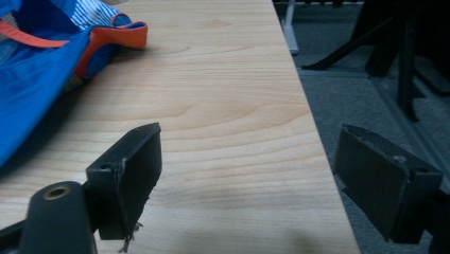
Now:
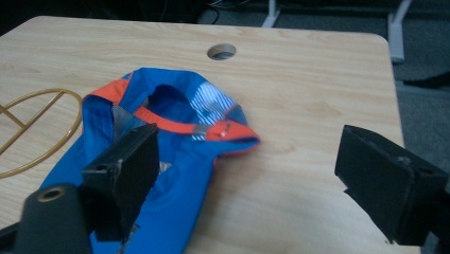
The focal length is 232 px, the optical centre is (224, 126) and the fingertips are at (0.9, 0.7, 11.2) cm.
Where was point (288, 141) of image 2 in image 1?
[183, 44]
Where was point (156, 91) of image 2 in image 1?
[23, 6]
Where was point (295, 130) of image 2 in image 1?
[190, 37]
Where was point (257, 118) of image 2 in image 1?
[152, 35]
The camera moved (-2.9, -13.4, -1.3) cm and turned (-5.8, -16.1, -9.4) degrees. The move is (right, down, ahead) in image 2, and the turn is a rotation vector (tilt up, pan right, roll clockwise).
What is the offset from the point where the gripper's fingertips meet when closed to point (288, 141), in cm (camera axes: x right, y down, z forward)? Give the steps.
In image 1: (183, 44)
Lens distortion: small
Without the rotation = (183, 44) rotated by (5.8, 16.1, 9.4) degrees = (265, 16)
Shift in y = 16 - 141 = -125 px
Pixels from centre = 16 - 126 = -110 px
Depth = (focal length × move down - pixels from centre × move ahead) / shift = (232 × (-13.4) - (-110) × (-1.3)) / (-125) = (-3108.8 - 143) / (-125) = -3251.8 / (-125) = 26.0 cm
Right of the camera = (x - centre x) × depth / focal length = (288 - 224) × 26.0 / 232 = 7.2 cm
Down from the camera = (y - centre y) × depth / focal length = (141 - 126) × 26.0 / 232 = 1.7 cm
From the fingertips = (right, down, depth) - fingertips = (7.2, 1.7, 26.0) - (0.9, 0.7, 11.2) = (6.3, 1.0, 14.8) cm
Between the fingers? no
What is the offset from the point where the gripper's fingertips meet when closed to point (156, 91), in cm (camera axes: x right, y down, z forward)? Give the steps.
In image 1: (23, 6)
Lens distortion: small
Without the rotation = (23, 6) rotated by (5.8, 16.1, 9.4) degrees = (129, -26)
Shift in y = -26 - 91 = -117 px
Pixels from centre = -26 - 126 = -152 px
Depth = (focal length × move down - pixels from centre × move ahead) / shift = (232 × (-13.4) - (-152) × (-1.3)) / (-117) = (-3108.8 - 197.6) / (-117) = -3306.4 / (-117) = 28.3 cm
Right of the camera = (x - centre x) × depth / focal length = (156 - 224) × 28.3 / 232 = -8.3 cm
Down from the camera = (y - centre y) × depth / focal length = (91 - 126) × 28.3 / 232 = -4.3 cm
From the fingertips = (right, down, depth) - fingertips = (-8.3, -4.3, 28.3) - (0.9, 0.7, 11.2) = (-9.2, -5.0, 17.1) cm
Between the fingers? no
